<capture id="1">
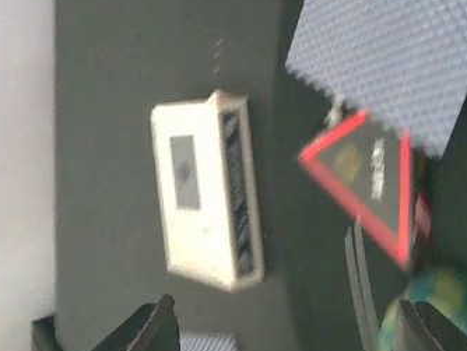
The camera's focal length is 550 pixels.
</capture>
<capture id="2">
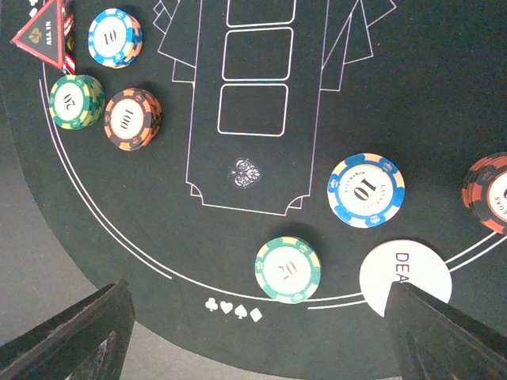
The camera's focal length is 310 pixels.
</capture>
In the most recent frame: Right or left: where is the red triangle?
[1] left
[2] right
[1] left

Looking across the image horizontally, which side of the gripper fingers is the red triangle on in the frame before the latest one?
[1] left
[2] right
[2] right

